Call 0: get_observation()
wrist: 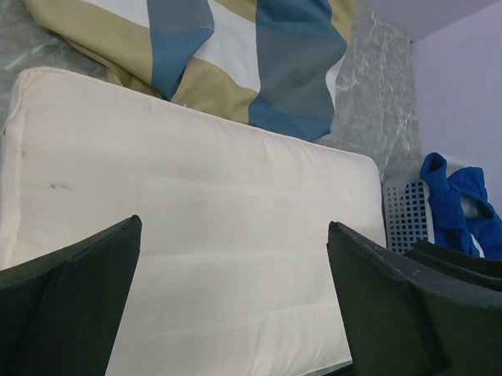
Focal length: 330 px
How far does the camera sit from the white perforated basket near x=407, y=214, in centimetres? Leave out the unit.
58.1

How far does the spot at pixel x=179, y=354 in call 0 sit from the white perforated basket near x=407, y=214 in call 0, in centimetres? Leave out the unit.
47.0

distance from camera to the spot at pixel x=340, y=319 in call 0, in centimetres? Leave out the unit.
39.1

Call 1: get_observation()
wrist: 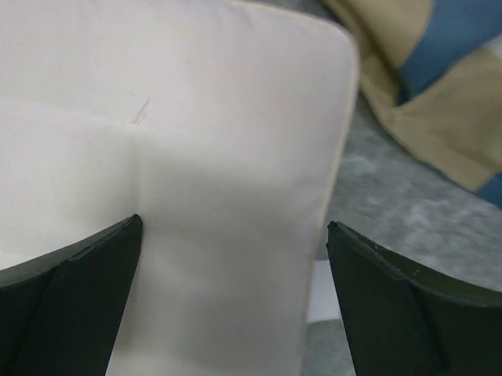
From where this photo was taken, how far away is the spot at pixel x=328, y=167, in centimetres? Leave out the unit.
17.1

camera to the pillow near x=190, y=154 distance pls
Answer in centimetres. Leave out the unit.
15.7

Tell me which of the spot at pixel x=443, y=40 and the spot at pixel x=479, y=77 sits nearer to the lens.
spot at pixel x=443, y=40

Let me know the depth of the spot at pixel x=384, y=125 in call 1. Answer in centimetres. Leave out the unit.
25.3

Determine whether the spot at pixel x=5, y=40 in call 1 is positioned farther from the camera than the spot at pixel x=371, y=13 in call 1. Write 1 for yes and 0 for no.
0

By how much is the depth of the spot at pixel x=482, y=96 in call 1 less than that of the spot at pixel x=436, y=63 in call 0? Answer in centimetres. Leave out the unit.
55.2

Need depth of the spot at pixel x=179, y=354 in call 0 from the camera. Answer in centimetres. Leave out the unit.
26.9

